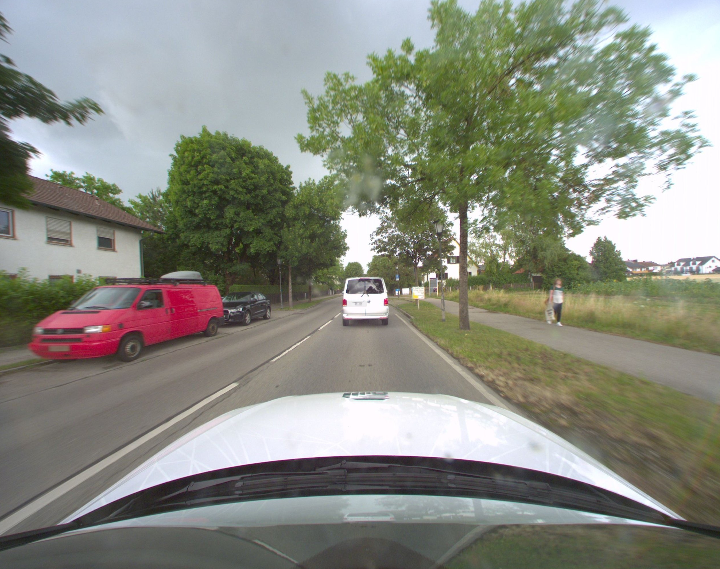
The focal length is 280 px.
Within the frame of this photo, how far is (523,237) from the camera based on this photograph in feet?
123

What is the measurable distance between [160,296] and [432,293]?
111 ft

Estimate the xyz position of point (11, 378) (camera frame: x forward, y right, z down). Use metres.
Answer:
(5.52, -6.90, 1.83)

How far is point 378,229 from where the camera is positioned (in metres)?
21.6

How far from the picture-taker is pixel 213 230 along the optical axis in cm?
2021

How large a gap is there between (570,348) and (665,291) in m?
26.5

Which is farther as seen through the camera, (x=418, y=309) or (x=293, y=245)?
(x=293, y=245)

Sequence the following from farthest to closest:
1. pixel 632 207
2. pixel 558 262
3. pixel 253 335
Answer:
1. pixel 558 262
2. pixel 253 335
3. pixel 632 207

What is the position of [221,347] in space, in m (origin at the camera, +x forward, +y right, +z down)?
(8.00, -3.96, 1.79)

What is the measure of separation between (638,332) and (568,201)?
14.6 ft

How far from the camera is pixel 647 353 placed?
5.87 m

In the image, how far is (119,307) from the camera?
6.79 m

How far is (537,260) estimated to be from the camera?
39.8m

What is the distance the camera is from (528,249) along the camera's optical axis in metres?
38.5

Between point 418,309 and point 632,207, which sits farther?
point 418,309

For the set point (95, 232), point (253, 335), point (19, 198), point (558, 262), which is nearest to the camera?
point (19, 198)

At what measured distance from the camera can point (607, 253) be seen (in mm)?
37366

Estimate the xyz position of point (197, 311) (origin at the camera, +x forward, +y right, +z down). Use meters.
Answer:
(9.28, -5.40, 0.89)

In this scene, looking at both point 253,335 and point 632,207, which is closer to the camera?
point 632,207

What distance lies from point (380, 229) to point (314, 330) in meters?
11.4

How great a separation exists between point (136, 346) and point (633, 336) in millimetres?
13037

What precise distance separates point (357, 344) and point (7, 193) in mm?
7437

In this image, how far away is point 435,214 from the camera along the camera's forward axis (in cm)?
726
